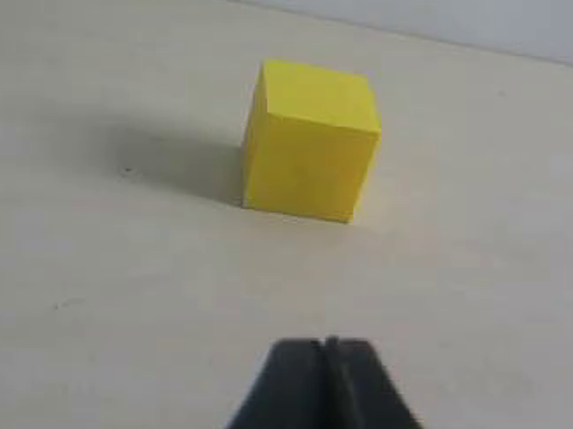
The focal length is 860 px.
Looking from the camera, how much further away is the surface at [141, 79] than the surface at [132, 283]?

5.8 inches behind.

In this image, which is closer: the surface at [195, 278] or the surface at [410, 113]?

The nearer one is the surface at [195, 278].

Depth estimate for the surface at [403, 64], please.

Approximately 25.5 inches.

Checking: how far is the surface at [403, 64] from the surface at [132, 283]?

Just about 13.1 inches.

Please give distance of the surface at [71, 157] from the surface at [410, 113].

I get 9.4 inches.

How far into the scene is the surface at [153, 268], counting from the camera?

The surface at [153, 268] sits about 15.9 inches away.

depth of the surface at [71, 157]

Depth: 18.1 inches.

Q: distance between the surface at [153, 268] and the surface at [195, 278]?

Estimated: 0.8 inches.

